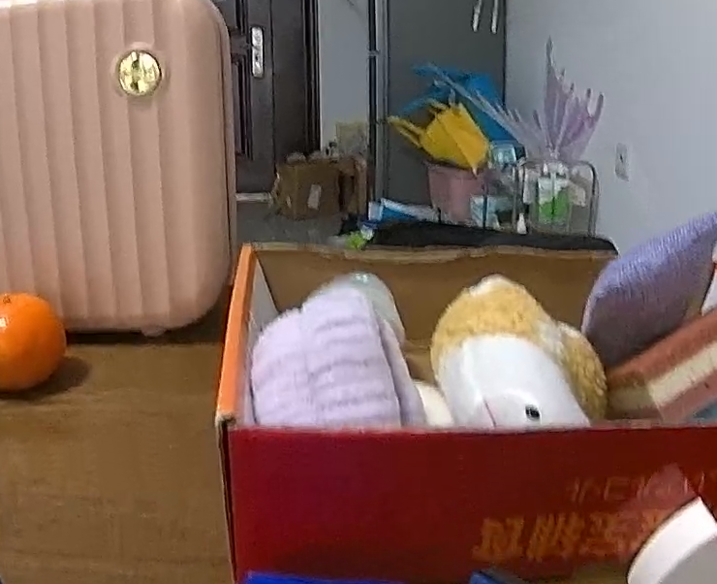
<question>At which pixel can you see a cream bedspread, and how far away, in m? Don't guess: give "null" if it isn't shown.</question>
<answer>null</answer>
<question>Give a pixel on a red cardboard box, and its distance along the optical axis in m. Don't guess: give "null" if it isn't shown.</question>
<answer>x=533, y=495, 0.237 m</answer>
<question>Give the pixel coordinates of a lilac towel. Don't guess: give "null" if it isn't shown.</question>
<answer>x=325, y=359</answer>
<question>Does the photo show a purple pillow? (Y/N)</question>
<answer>Y</answer>
